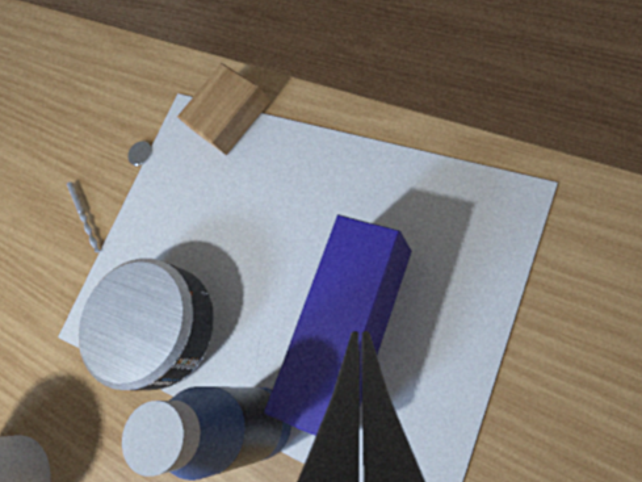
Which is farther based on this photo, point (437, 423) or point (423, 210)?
point (423, 210)

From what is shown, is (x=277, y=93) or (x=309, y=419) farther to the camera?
(x=277, y=93)

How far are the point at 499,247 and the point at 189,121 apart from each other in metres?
0.24

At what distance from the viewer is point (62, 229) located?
0.41 m

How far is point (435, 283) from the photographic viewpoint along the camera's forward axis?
0.30 metres

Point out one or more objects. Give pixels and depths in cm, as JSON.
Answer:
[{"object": "bottle", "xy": [202, 432], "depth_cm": 22.3}, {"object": "can", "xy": [146, 326], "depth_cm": 31.4}, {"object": "block", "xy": [338, 309], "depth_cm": 26.5}, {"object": "coin", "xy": [139, 153], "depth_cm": 40.2}]

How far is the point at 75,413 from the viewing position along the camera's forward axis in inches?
14.01

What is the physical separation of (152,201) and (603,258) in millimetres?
317

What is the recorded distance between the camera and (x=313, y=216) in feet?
1.11

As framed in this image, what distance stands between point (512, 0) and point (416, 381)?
3.949 feet

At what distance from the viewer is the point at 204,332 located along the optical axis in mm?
323

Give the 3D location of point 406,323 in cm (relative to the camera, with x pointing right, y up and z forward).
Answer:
(5.3, -5.1, 29.6)

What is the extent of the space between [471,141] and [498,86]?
0.93 metres

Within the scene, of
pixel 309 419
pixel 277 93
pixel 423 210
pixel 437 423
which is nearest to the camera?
pixel 309 419

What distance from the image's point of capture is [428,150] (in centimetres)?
32.6

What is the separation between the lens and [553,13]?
113.9cm

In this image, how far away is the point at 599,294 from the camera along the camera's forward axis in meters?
0.27

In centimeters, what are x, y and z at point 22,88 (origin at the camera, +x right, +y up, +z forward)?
(-28.0, 14.3, 47.7)
